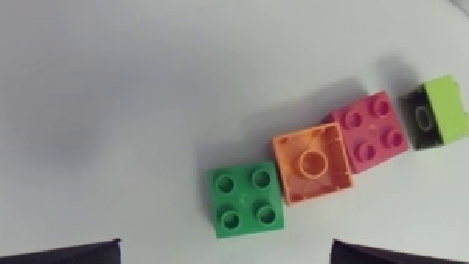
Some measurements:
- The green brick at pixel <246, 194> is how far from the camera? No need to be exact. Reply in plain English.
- The z-distance from the camera to the green brick at pixel <246, 194> is 6 inches.
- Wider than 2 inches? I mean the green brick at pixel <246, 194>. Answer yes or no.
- no
